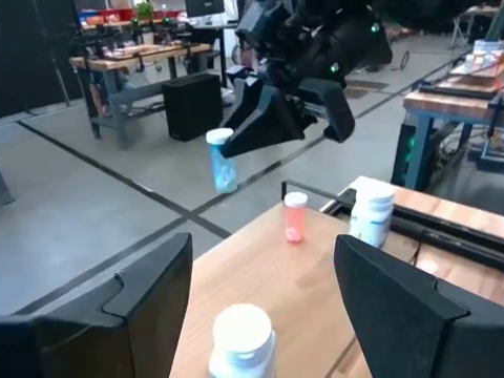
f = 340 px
How big is the sideways gap from the hand to the white cap at x=217, y=135, and which way? (in mm) Just the number. Use signs: + is right.

-31

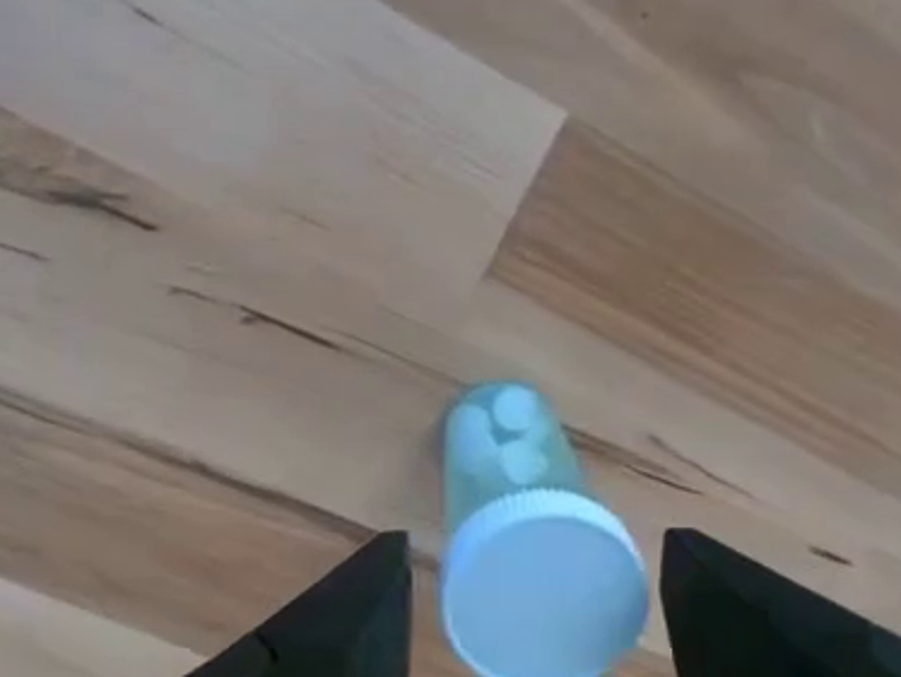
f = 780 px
How big is the sideways gap from the hand to the pale blue bottle at x=528, y=552, and which way? (in mm) Just the number. Count right as positive.

-4

